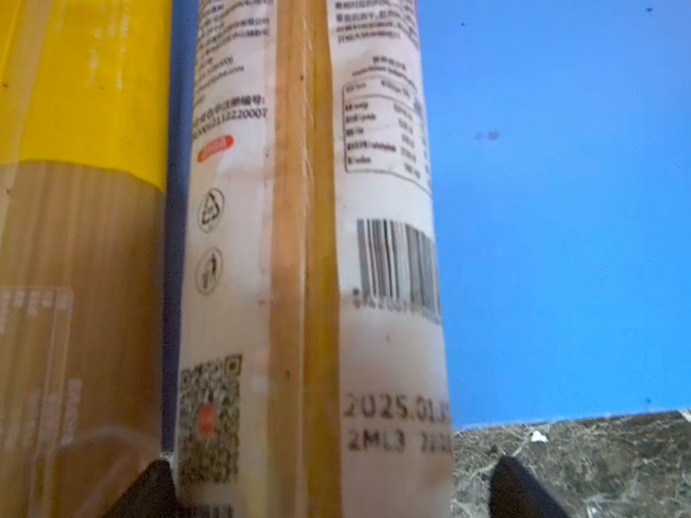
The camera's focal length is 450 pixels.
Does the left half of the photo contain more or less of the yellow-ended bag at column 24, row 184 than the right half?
more

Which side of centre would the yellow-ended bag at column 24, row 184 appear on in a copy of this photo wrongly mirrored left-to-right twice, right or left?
left

